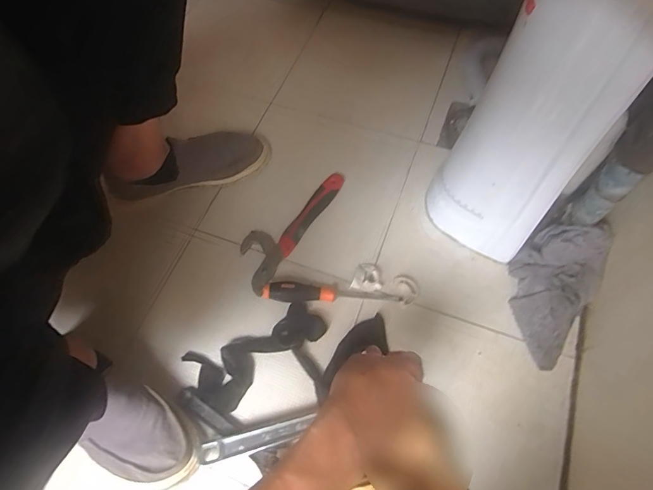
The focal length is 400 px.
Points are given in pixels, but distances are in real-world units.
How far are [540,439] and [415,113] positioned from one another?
0.56 metres

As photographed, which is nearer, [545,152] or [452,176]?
[545,152]

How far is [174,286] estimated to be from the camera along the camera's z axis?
624mm

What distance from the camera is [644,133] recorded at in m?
0.40

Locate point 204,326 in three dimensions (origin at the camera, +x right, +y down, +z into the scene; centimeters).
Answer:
(-18.2, 12.1, 59.6)

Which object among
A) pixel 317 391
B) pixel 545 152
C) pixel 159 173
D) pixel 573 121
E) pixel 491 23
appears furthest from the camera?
pixel 491 23

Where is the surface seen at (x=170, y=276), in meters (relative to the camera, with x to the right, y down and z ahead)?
(-0.247, 0.050, 0.631)

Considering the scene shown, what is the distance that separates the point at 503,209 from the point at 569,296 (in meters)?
0.15

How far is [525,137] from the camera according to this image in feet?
1.49

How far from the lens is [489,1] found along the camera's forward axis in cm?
73.5

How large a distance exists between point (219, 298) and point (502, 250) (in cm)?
43.4

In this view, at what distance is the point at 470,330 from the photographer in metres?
0.57

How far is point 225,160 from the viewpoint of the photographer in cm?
67.6

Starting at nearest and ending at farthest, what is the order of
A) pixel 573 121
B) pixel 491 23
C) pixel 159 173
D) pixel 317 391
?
pixel 573 121, pixel 317 391, pixel 159 173, pixel 491 23

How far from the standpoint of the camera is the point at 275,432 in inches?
19.89

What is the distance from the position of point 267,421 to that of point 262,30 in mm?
810

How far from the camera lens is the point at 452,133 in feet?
2.37

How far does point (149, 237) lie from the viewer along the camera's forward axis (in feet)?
2.13

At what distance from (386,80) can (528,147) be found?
424 millimetres

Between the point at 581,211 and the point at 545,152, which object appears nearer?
the point at 545,152

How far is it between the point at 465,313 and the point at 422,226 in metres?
0.15

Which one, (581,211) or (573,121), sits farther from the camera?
(581,211)

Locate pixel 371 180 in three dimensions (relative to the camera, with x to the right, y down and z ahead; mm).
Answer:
(79, -113, 704)
